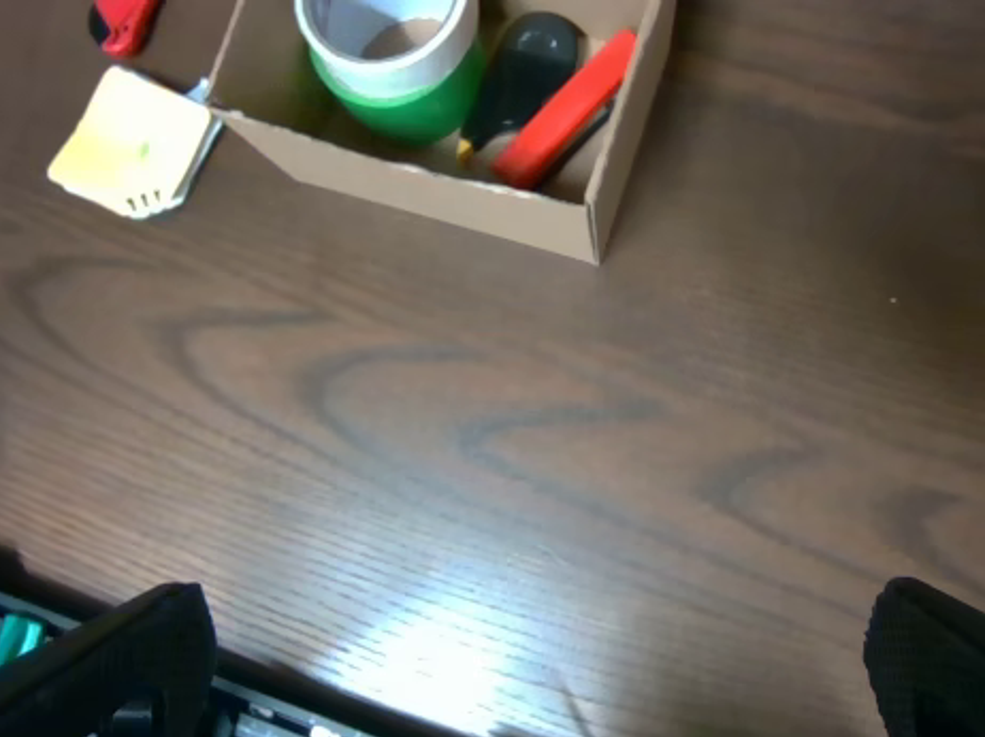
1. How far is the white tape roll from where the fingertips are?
288 mm
